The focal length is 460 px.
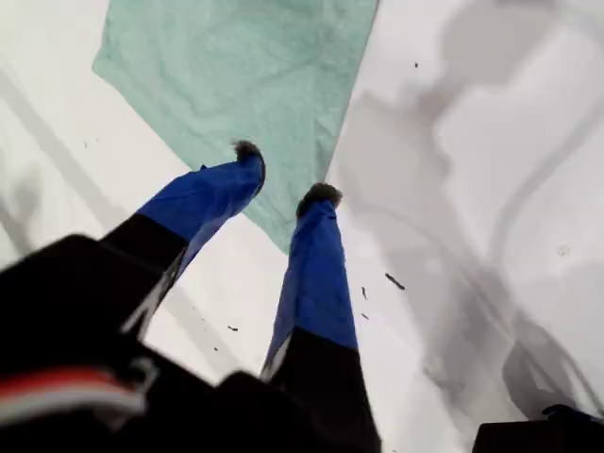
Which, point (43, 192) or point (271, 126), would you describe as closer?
point (271, 126)

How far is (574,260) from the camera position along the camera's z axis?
9.62 inches

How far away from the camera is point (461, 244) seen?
273 millimetres

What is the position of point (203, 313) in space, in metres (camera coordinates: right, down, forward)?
(-0.083, 0.076, 0.404)

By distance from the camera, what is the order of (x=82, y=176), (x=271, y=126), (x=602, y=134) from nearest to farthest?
(x=602, y=134) < (x=271, y=126) < (x=82, y=176)

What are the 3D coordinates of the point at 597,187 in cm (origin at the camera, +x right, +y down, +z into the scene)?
(14.9, -2.0, 23.4)

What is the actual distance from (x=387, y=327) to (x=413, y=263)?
48 millimetres

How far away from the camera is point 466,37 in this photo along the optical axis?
25.3 cm

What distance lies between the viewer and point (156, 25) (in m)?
0.369

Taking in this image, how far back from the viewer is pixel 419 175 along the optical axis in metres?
0.279

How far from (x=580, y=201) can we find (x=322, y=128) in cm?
15.5

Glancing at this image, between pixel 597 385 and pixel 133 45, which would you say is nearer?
pixel 597 385

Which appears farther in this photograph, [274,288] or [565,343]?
[274,288]

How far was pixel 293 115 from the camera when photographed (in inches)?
12.47

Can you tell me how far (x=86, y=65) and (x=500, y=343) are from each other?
411 millimetres

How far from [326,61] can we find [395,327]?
0.583 ft

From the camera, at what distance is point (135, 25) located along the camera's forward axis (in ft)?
1.259

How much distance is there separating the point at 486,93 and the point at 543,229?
0.079 meters

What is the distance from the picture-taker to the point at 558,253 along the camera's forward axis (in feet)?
0.813

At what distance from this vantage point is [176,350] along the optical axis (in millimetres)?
432

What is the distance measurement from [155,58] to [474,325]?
12.24 inches

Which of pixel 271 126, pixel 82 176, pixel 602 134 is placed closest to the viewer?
pixel 602 134

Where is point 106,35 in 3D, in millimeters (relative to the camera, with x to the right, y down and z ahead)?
(-168, -167, 407)
